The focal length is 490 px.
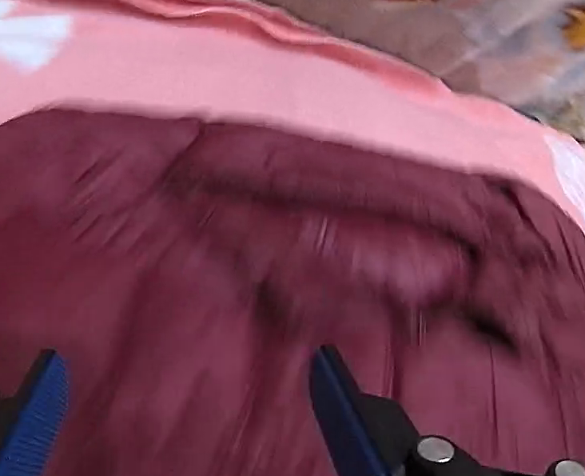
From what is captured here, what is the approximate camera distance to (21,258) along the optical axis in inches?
7.26

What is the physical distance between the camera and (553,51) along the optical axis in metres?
0.41

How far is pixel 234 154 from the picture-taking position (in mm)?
256

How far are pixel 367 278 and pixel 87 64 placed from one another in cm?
21.8

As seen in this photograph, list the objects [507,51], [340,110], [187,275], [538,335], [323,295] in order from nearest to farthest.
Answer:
[187,275]
[323,295]
[538,335]
[340,110]
[507,51]

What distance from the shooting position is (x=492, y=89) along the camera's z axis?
0.47 metres

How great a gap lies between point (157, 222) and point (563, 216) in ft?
1.01

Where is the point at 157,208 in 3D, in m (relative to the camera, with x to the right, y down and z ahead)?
(-0.064, -0.014, 0.227)

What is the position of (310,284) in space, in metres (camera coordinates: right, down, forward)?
(0.009, 0.022, 0.241)

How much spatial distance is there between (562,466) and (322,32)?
1.228ft

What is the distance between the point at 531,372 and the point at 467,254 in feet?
0.28

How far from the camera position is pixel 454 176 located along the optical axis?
32.0cm

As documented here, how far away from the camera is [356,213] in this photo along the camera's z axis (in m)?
0.27

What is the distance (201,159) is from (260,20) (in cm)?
17.3

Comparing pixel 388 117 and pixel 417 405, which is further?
pixel 388 117

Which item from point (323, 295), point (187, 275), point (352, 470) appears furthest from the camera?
point (323, 295)

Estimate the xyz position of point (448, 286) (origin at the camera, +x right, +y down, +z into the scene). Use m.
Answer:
(0.092, 0.028, 0.278)

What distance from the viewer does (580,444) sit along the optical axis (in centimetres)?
24.9

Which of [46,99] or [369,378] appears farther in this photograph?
[46,99]

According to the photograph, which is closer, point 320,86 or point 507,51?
point 320,86

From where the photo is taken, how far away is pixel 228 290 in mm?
220

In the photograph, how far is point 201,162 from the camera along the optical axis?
249 mm

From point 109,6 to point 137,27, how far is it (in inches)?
1.15
